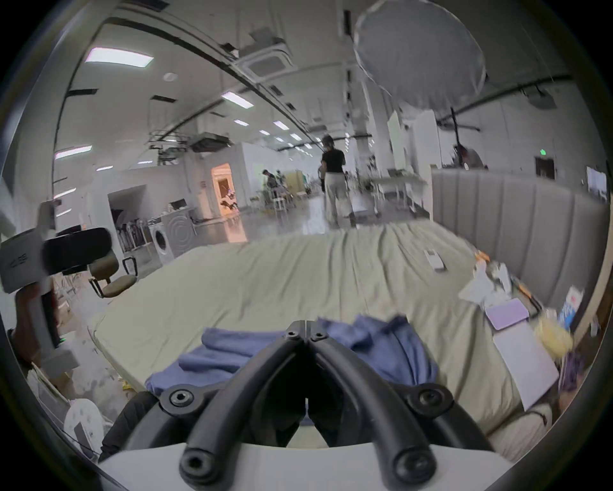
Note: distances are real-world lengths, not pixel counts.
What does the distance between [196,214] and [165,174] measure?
93.14 inches

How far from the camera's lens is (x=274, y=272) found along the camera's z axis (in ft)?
2.522

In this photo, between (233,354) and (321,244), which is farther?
(321,244)

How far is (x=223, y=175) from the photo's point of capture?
23.417ft

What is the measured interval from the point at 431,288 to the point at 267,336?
1.650 ft

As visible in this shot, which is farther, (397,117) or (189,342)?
(397,117)

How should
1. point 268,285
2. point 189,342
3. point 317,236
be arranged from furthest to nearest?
1. point 317,236
2. point 268,285
3. point 189,342

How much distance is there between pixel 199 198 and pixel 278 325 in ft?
27.841

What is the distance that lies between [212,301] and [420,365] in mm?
673

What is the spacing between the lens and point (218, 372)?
31.2cm

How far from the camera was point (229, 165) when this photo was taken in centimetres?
688.4

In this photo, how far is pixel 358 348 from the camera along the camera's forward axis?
314 mm

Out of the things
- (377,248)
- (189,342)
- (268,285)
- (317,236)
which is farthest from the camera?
(317,236)

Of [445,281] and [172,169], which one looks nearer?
[445,281]

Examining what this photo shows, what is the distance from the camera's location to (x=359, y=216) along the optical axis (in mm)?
3424

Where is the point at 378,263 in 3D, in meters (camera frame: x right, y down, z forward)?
(0.285, 0.072, 0.679)

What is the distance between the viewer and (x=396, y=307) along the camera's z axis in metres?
0.442

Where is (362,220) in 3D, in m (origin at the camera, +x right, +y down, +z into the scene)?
(1.008, -0.451, 3.160)

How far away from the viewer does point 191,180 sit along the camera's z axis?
6661 mm

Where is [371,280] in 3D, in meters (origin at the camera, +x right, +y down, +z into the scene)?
(0.222, 0.119, 0.587)

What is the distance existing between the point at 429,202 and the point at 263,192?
5801mm

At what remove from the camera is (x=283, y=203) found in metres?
5.228

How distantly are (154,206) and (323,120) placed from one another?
8172mm
